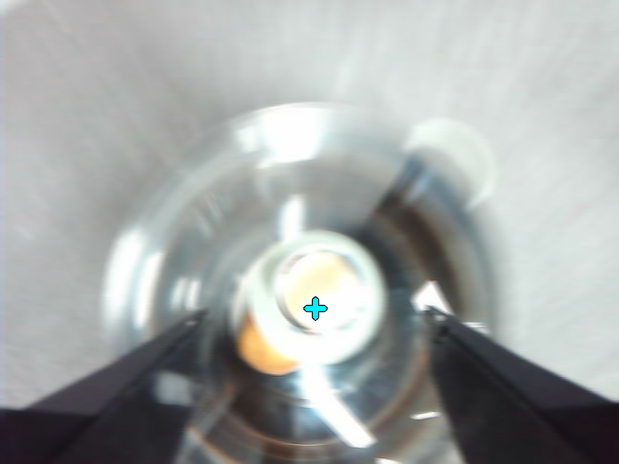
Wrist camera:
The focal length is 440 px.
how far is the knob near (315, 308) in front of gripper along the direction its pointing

8.0 centimetres

